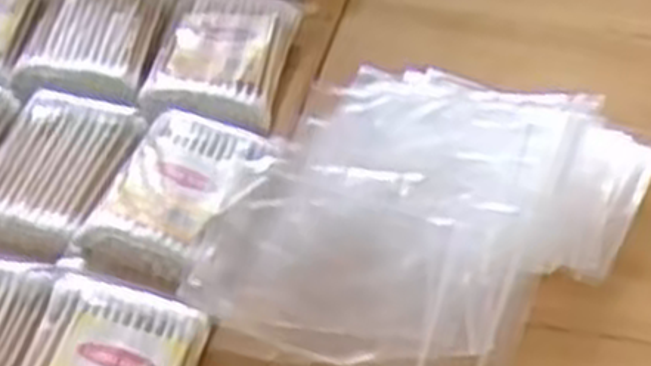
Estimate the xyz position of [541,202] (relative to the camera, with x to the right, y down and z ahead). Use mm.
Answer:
(81, 7, 439)

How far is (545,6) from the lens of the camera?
0.554 m

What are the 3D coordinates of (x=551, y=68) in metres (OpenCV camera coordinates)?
(0.100, -0.050, 0.521)

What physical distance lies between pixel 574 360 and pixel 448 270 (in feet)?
0.183

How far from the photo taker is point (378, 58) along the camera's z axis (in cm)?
53.3

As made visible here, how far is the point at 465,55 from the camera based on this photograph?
0.534 metres

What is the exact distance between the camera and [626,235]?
0.451 metres

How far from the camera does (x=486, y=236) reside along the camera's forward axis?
17.17 inches

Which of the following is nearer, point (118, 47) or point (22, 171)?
point (22, 171)

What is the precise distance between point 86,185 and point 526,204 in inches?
6.76

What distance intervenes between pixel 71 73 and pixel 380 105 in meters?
0.136

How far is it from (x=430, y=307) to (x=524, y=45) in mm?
162

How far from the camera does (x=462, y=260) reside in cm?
43.3

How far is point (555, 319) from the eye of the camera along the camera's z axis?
427 millimetres

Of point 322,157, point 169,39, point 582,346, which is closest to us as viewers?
point 582,346

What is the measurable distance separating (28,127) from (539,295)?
0.218m

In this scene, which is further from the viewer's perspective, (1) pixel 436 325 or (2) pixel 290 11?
(2) pixel 290 11

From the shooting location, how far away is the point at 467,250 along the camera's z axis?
43.5cm

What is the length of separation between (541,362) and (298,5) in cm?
21.5

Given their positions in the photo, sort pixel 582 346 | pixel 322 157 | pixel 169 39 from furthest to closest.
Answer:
1. pixel 169 39
2. pixel 322 157
3. pixel 582 346

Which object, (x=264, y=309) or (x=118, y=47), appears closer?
(x=264, y=309)

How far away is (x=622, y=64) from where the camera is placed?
52.3 cm

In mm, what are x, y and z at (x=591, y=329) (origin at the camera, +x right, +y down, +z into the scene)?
(96, 53, 425)
